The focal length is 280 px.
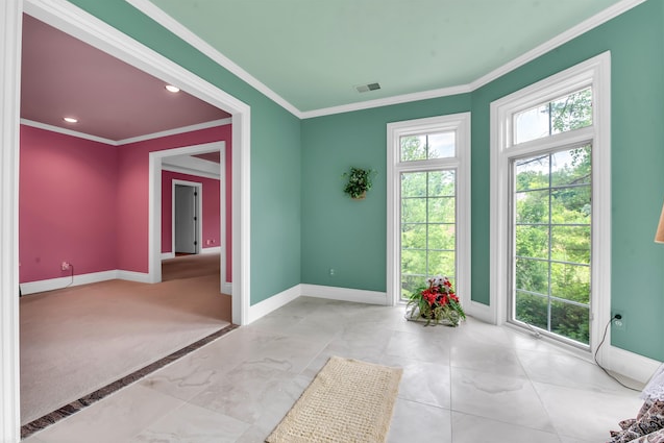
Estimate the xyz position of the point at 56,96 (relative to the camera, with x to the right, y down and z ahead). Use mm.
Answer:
(-3324, -1510, 3438)

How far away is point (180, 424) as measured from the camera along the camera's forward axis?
160cm

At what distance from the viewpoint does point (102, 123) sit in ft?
14.5

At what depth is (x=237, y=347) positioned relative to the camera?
2.53m

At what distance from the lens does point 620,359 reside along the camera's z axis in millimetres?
2132

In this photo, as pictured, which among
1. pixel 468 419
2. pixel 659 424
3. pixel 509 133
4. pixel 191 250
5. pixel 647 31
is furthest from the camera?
pixel 191 250

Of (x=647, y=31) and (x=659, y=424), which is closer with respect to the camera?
(x=659, y=424)

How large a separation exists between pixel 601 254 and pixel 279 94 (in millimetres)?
3605

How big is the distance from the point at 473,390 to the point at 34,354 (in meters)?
3.44

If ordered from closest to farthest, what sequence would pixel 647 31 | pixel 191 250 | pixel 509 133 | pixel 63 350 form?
pixel 647 31
pixel 63 350
pixel 509 133
pixel 191 250

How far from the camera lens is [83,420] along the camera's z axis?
1633 millimetres

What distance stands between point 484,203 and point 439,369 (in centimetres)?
191

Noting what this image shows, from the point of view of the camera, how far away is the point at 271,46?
260 cm

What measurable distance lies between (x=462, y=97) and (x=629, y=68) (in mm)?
1496

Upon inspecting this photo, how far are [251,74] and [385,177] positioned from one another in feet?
6.54

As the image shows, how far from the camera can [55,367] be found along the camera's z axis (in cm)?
218

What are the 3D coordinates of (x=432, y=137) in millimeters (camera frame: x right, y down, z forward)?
(1289, -1087, 3656)

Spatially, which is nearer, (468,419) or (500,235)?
(468,419)

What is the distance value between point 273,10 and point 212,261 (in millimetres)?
6756

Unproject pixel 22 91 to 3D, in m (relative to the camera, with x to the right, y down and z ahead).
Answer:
(-3.60, -1.51, 3.31)

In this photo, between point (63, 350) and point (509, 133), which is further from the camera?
point (509, 133)

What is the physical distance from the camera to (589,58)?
90.0 inches

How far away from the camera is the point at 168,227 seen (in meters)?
7.78
